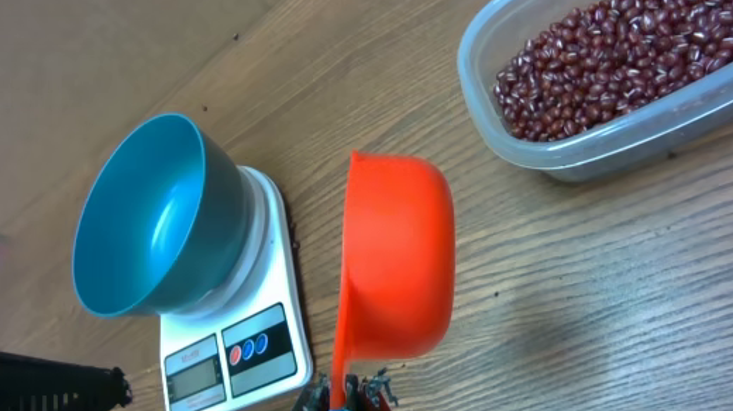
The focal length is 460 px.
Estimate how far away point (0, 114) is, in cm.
60.0
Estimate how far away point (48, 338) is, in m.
0.579
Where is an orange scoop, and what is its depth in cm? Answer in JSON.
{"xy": [396, 290], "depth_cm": 10.7}
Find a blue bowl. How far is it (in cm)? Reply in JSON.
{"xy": [165, 217], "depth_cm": 42.8}
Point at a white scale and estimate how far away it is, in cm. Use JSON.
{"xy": [234, 342], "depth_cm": 36.4}
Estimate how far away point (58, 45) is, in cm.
53.3
